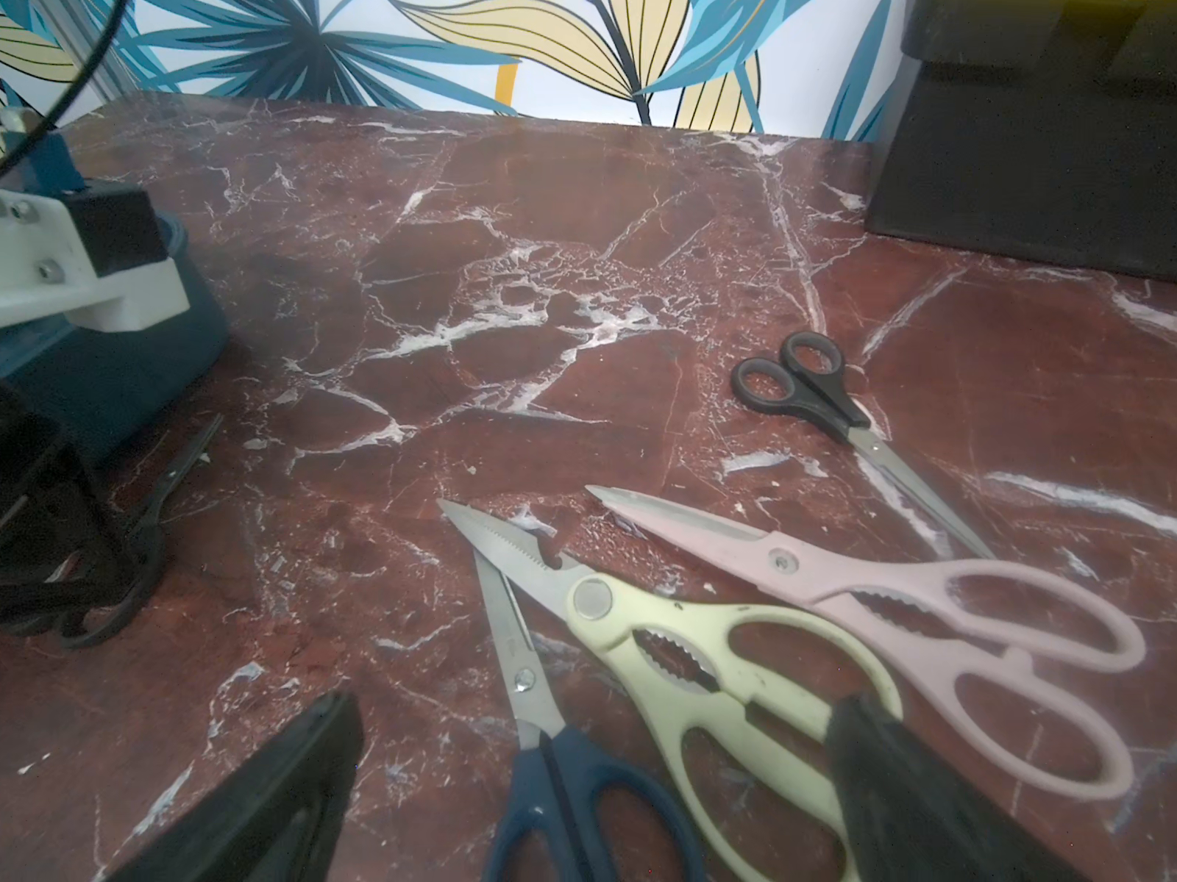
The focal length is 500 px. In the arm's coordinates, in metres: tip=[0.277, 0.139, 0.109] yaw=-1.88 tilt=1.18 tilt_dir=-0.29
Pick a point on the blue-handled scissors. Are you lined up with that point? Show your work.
Blue-handled scissors: pixel (565, 769)
Where the gripper would land, going straight down: (603, 791)
Offset right in the picture: about -0.012 m
Offset up in the picture: about 0.006 m
Picture right, in the arm's axes = (cos(yaw), sin(yaw)) = (cos(-1.88), sin(-1.88)) = (-0.304, -0.953)
Picture up, in the arm's axes = (-sin(yaw), cos(yaw)) = (0.953, -0.304)
Move = offset right * picture right + offset up * picture up = -0.012 * (-0.304, -0.953) + 0.006 * (0.953, -0.304) = (0.009, 0.010) m
Target = tip + move = (0.277, 0.139) + (0.009, 0.010) = (0.286, 0.149) m
Length of the move = sqrt(0.009^2 + 0.010^2) = 0.013 m
Lined up (within 0.02 m)? 0.013 < 0.02, so yes
